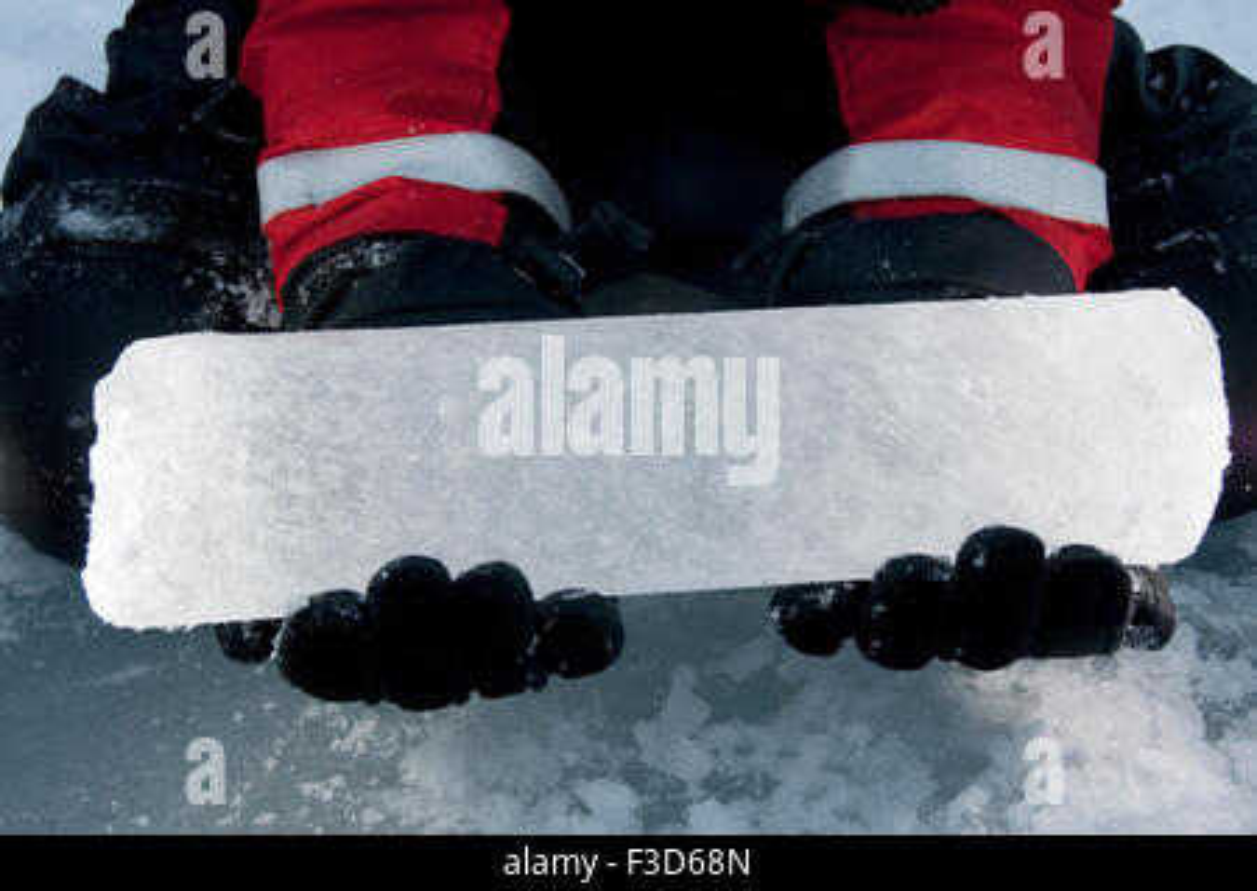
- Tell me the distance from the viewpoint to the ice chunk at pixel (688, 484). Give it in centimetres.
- 50.6 cm.
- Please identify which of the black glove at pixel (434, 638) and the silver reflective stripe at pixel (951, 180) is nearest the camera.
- The black glove.
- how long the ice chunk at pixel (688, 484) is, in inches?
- 14.0 in.
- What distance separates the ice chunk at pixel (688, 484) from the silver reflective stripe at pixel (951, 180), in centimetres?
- 16.2 cm.
